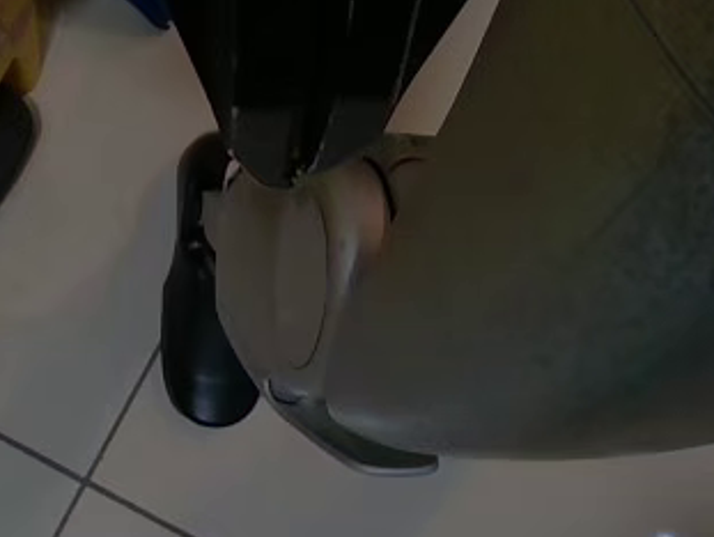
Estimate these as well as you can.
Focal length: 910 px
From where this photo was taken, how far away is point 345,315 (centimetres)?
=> It's 29.8 cm away.
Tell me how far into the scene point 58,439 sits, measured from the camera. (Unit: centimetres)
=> Maybe 60.2 cm.
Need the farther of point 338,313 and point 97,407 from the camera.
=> I'd go with point 97,407.
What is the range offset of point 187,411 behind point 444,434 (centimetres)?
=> About 32.9 cm.
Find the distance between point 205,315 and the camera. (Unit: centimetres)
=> The depth is 60.2 cm.
